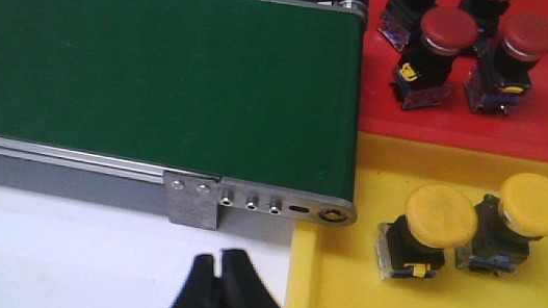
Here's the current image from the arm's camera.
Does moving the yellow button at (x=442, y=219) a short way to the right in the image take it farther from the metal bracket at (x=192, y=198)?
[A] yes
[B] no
A

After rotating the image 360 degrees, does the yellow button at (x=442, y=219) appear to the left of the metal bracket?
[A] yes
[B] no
B

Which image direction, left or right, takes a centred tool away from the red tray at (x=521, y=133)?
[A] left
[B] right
A

